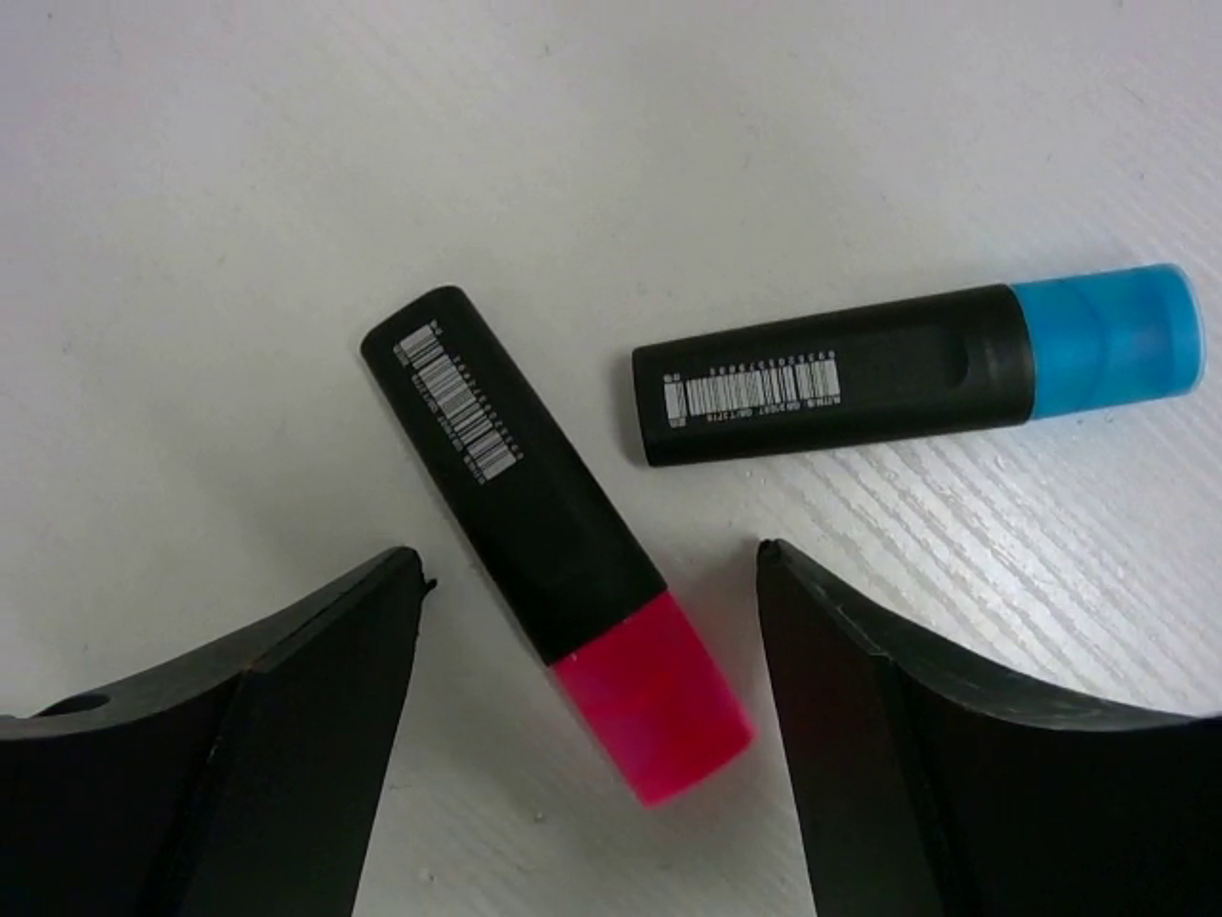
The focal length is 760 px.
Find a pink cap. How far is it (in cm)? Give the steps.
Position in the image: (655, 700)
Opposite edges: (611, 631), (705, 775)
Apparent span = √((705 - 611)² + (775 - 631)²) = 172 px
Physical span ≈ 3.1 cm
Distance = focal length · physical span / apparent span = 760 · 3.1 / 172 = 13.7 cm
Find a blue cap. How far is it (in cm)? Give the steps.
Position in the image: (1112, 341)
Opposite edges: (1102, 273), (1121, 404)
Apparent span = √((1121 - 1102)² + (404 - 273)²) = 132 px
Physical span ≈ 2.3 cm
Distance = focal length · physical span / apparent span = 760 · 2.3 / 132 = 13.2 cm
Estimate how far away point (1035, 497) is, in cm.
14.4
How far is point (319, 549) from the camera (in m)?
0.149
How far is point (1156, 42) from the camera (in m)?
0.148
